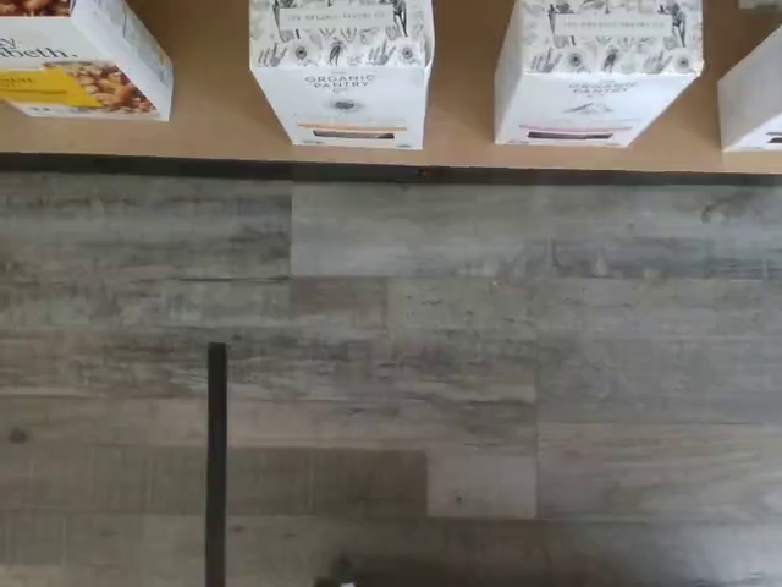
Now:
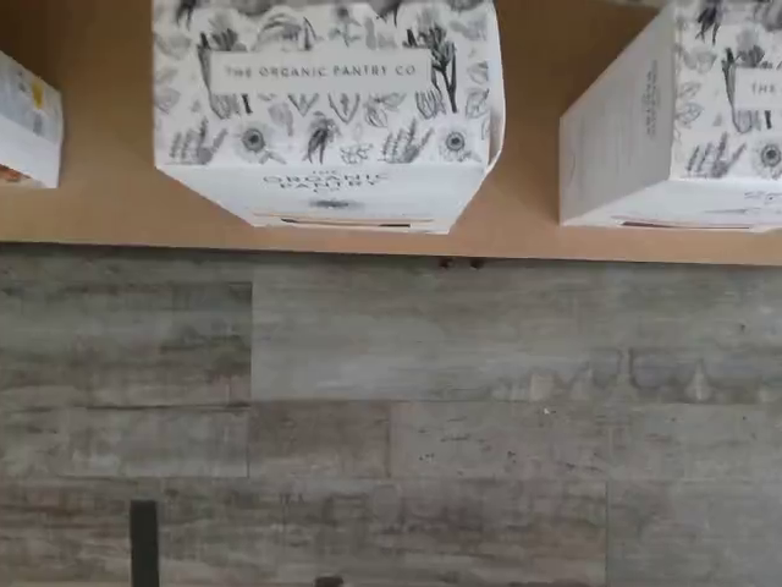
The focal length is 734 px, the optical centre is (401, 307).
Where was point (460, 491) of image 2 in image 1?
[434, 338]
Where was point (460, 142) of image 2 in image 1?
[409, 53]
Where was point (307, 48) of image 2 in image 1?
[329, 5]
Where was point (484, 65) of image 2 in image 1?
[420, 12]
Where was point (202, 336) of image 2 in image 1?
[258, 232]
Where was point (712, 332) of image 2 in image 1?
[610, 228]
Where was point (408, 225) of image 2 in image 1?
[393, 136]
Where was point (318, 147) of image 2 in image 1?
[335, 56]
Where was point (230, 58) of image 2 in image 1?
[289, 10]
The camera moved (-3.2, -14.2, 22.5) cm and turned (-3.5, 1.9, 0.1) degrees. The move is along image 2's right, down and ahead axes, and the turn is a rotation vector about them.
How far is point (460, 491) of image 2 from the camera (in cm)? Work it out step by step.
Same point in image 1: (434, 338)
Lens distortion: small
Without the rotation = (434, 338) rotated by (3.5, -1.9, -0.1) degrees = (410, 293)
Shift in y = 293 - 491 = -198 px
Pixels from centre = 293 - 307 = -14 px
Depth = (focal length * move down - pixels from centre * move ahead) / shift = (734 * (-14.2) - (-14) * 22.5) / (-198) = (-10422.8 - (-315)) / (-198) = -10107.8 / (-198) = 51.0 cm
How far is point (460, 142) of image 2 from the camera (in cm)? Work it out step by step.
Same point in image 1: (409, 53)
Lens distortion: small
Without the rotation = (409, 53) rotated by (3.5, -1.9, -0.1) degrees = (384, 2)
Shift in y = 2 - 142 = -140 px
Pixels from centre = 2 - 307 = -305 px
Depth = (focal length * move down - pixels from centre * move ahead) / shift = (734 * (-14.2) - (-305) * 22.5) / (-140) = (-10422.8 - (-6862.5)) / (-140) = -3560.3 / (-140) = 25.4 cm
